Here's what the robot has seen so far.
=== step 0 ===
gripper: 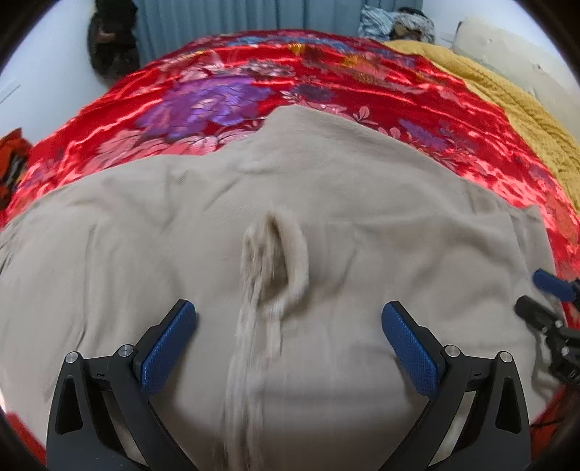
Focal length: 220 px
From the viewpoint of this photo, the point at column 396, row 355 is 9 cm away.
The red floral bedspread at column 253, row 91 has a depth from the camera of 25 cm.
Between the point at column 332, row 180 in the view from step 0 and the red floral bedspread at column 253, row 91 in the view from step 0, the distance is 21 cm.
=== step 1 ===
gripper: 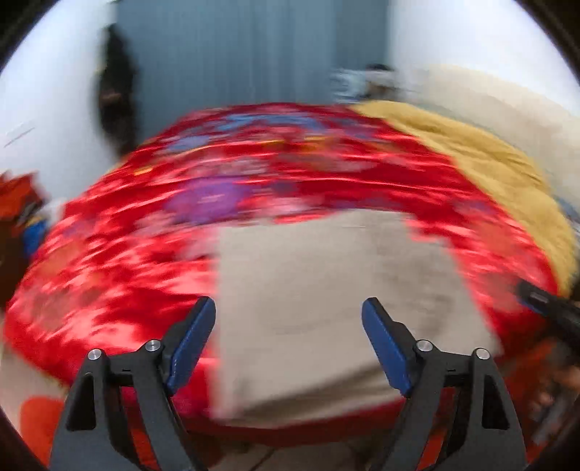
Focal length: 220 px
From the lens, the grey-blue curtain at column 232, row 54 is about 188 cm away.
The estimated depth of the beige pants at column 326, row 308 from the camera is 22 cm.
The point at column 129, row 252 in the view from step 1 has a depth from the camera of 30 cm.
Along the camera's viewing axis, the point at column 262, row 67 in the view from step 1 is 203 cm out.
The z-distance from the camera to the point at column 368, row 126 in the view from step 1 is 96 cm.
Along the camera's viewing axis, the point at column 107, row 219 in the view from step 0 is 12 cm out.
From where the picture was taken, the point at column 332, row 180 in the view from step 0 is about 14 cm away.
